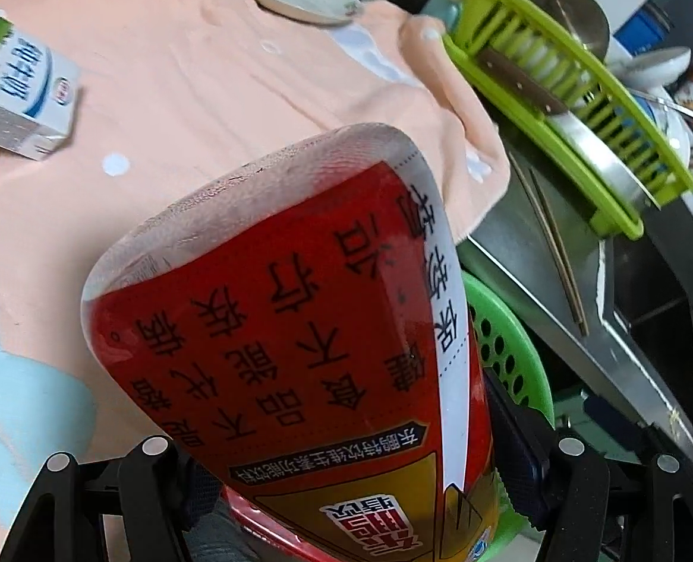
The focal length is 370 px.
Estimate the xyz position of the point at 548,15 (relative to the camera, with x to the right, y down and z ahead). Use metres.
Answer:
(0.262, -0.353, 0.332)

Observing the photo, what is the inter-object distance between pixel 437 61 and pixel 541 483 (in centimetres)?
44.2

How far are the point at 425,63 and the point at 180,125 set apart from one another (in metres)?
0.317

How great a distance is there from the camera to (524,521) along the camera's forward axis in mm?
237

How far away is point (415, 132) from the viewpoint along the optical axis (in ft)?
1.114

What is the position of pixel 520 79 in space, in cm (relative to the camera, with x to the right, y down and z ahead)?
(20.2, -23.9, 34.9)

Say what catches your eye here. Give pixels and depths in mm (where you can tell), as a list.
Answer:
- towel (195, 72): 260 mm
- milk carton (5, 84)

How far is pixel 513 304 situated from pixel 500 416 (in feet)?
0.897

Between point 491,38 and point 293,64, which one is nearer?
point 293,64

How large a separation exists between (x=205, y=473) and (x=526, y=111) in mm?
474

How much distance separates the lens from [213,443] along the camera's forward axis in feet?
0.205

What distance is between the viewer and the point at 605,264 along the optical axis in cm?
41.6

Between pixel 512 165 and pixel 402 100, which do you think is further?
pixel 512 165

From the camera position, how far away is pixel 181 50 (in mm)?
267

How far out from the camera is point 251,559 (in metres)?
0.257

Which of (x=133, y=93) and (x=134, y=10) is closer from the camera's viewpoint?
(x=133, y=93)

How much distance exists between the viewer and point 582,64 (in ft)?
0.998

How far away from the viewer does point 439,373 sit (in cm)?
6.0
